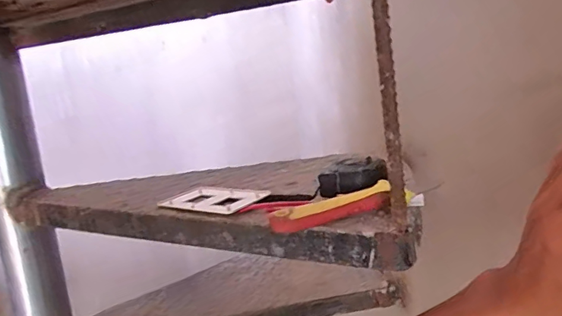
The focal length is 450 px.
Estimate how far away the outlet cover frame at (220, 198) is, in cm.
51.2
